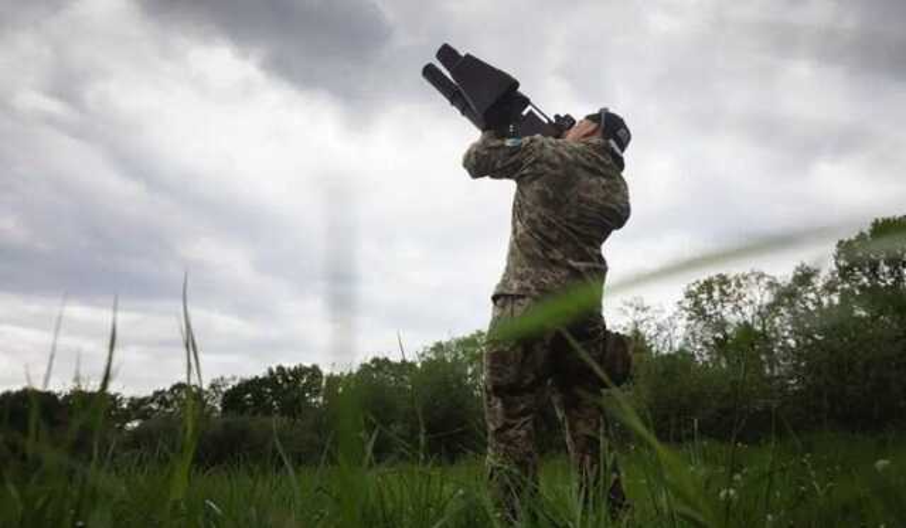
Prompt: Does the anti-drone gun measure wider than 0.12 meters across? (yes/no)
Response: Yes

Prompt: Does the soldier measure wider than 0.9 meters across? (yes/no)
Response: No

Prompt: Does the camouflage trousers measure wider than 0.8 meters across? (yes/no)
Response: No

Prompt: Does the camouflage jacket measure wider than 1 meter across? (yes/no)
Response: No

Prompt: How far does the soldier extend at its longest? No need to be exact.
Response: Roughly 1.7 meters

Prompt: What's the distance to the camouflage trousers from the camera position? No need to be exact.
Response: Roughly 4.1 meters

